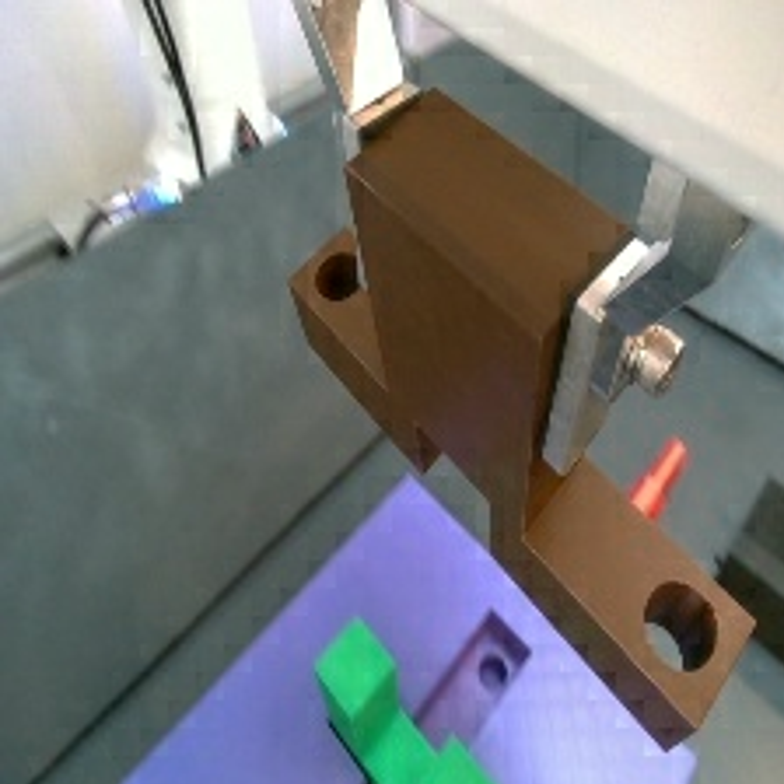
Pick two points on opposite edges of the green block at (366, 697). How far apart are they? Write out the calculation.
Real size ≈ 4.7 cm
Edges: (325, 656), (389, 720)
Size in the image = sqrt((389 - 325)^2 + (720 - 656)^2) = 91 px
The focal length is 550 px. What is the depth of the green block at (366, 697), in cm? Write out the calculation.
Depth = focal length * real size / size in the image = 550 * 4.7 / 91 = 28.4 cm
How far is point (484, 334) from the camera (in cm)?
12.6
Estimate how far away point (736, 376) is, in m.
0.536
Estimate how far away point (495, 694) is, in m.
0.347
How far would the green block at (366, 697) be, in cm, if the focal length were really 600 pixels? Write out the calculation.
Depth = focal length * real size / size in the image = 600 * 4.7 / 91 = 31.0 cm
